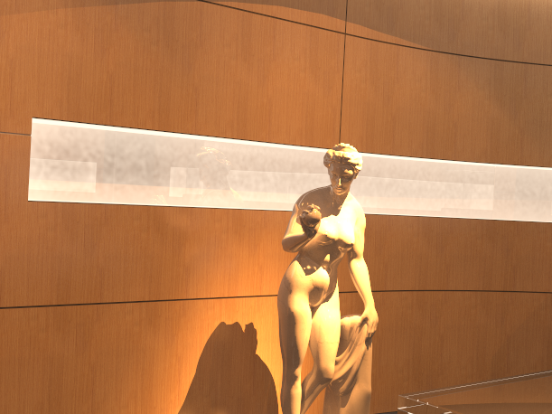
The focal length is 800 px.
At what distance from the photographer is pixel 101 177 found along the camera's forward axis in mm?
4213

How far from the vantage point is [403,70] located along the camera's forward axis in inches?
212

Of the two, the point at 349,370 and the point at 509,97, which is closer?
the point at 349,370

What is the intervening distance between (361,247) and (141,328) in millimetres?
1267

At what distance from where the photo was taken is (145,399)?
4.41 metres

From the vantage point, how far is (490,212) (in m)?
5.67

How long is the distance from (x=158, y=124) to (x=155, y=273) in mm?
805

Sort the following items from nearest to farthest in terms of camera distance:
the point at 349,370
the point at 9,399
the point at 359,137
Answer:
the point at 9,399, the point at 349,370, the point at 359,137

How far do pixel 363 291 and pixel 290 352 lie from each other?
1.70ft

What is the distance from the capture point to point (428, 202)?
18.1 feet

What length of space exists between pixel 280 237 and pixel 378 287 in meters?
0.88

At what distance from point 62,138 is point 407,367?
2813 millimetres

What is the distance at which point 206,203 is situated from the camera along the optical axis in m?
4.58

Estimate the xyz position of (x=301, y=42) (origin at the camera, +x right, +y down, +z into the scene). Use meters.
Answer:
(0.16, -1.01, 4.91)

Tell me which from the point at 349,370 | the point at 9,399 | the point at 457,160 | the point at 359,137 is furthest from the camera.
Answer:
the point at 457,160

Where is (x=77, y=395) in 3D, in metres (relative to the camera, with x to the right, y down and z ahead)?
(-1.01, 0.96, 4.18)

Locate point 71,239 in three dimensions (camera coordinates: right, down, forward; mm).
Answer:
(-1021, 161, 4131)

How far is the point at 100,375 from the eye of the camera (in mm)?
4252

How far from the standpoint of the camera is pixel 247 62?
15.4ft

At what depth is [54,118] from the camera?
405 centimetres

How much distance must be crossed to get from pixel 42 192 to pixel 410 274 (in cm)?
257

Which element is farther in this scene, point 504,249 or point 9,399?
point 504,249

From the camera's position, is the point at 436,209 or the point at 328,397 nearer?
the point at 328,397
